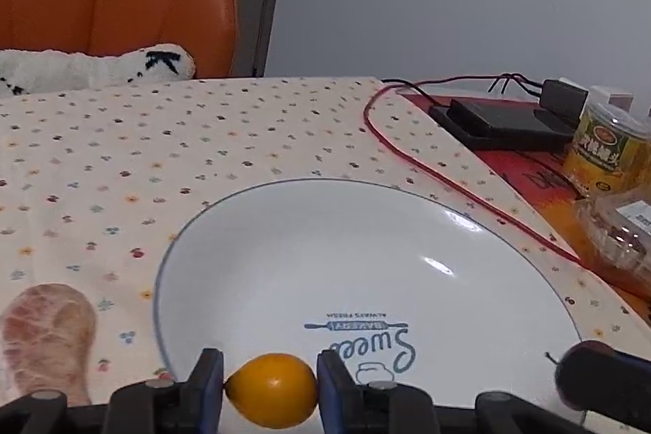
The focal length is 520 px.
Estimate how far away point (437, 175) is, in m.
0.41
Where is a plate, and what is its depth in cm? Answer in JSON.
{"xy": [476, 248], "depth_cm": 28.8}
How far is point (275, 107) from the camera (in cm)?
48.0
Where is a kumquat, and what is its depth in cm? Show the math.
Position in the image: (273, 391)
Opposite edges: (245, 418), (307, 363)
Size in the image = √((307 - 245)² + (418 - 363)²) = 83 px
Physical size ≈ 2.4 cm
Depth = focal length · physical size / size in the image = 520 · 2.4 / 83 = 15.0 cm
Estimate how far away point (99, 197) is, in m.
0.33
